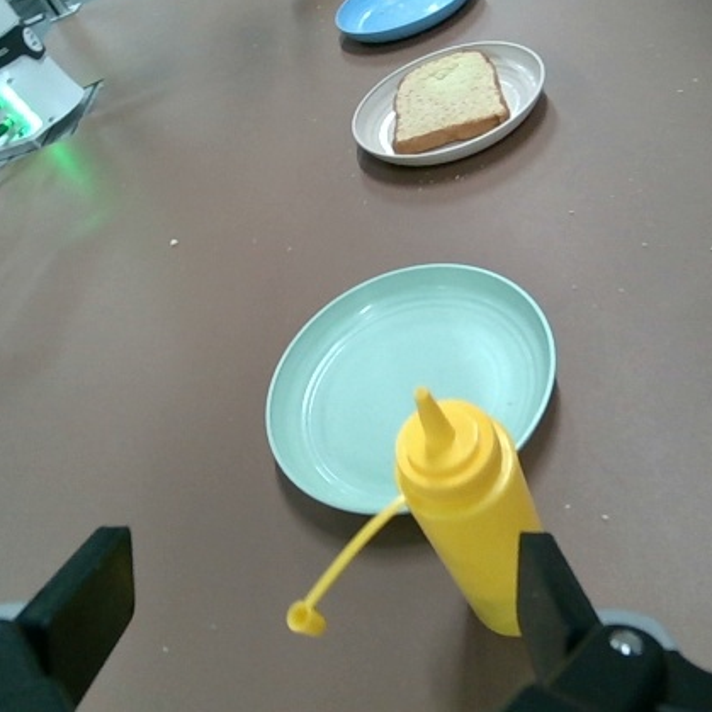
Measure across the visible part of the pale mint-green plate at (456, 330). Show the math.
Actual size ≈ 19.8 cm
Edges: (270, 443), (545, 317)
Size in pixels = sqrt((545 - 270)^2 + (443 - 317)^2) = 302 px
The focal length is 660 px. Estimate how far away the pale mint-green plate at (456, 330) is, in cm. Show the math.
Depth = focal length * actual size / size in pixels = 660 * 19.8 / 302 = 43.3 cm
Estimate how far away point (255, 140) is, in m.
0.79
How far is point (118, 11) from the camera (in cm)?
145.2
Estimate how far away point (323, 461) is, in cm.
43.0
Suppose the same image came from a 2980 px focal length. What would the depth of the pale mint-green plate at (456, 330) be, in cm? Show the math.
Depth = focal length * actual size / size in pixels = 2980 * 19.8 / 302 = 195.4 cm
